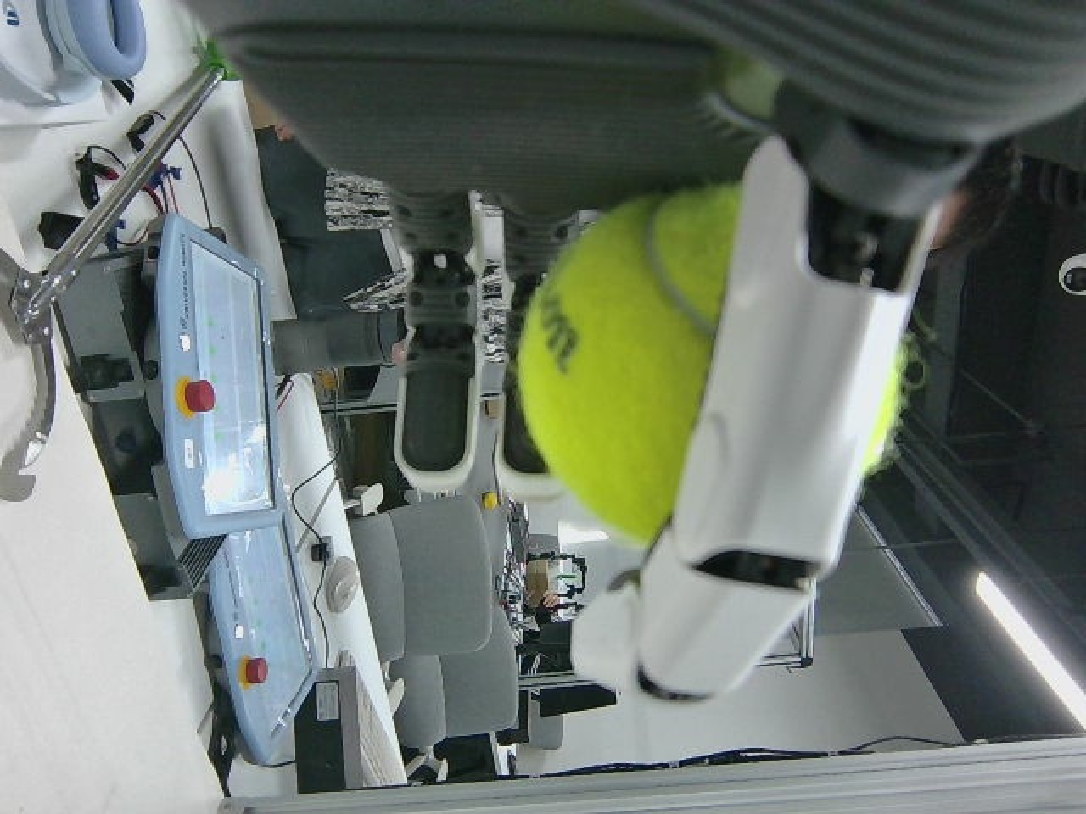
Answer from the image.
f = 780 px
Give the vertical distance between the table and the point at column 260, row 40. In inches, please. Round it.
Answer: About 13 in
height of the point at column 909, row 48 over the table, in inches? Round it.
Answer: About 15 in
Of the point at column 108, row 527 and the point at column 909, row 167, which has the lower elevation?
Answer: The point at column 108, row 527
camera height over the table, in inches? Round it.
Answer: About 14 in
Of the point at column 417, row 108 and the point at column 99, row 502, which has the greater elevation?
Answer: The point at column 417, row 108
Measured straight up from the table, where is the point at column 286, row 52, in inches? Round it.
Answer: About 13 in
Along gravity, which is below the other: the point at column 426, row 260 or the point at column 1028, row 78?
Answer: The point at column 426, row 260
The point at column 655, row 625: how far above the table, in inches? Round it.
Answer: About 14 in
